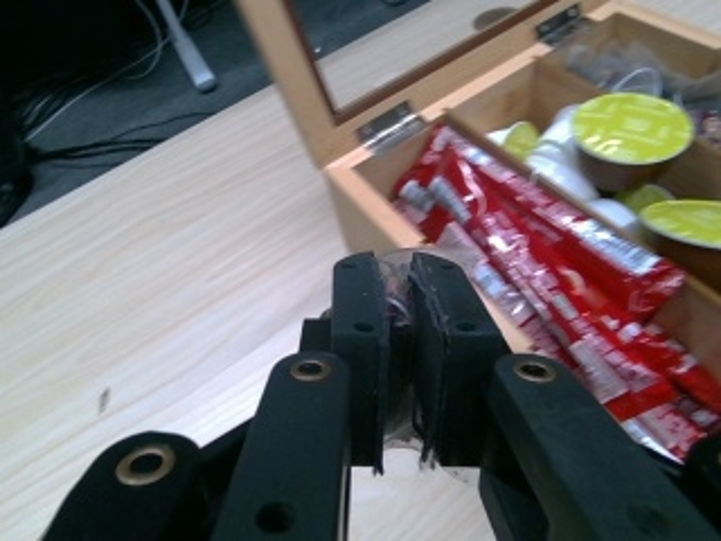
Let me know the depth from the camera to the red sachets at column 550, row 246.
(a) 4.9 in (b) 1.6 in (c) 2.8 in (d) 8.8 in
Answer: (d) 8.8 in
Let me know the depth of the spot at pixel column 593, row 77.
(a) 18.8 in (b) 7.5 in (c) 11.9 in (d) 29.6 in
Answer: (c) 11.9 in
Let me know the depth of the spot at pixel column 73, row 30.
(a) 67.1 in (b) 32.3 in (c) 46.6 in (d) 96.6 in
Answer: (a) 67.1 in
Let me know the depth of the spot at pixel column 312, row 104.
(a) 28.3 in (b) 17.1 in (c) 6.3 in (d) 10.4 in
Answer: (d) 10.4 in
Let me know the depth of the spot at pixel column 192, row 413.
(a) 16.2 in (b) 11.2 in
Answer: (b) 11.2 in
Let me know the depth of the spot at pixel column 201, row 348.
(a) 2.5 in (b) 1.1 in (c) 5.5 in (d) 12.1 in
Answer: (d) 12.1 in
